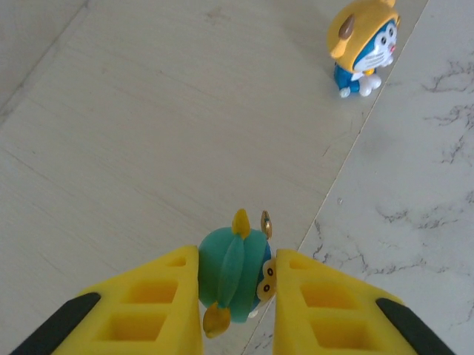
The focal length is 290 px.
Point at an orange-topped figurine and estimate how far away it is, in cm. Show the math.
Position in the image: (361, 46)
Endpoints: (327, 49), (395, 49)
Size in pixels = 395 − 327 = 68 px
Actual size ≈ 2.7 cm
Depth = focal length × actual size / size in pixels = 290 × 2.7 / 68 = 11.5 cm
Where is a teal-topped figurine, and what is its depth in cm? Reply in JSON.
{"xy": [235, 274], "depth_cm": 8.0}
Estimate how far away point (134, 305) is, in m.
0.060
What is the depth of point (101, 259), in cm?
14.9
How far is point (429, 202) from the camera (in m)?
0.188
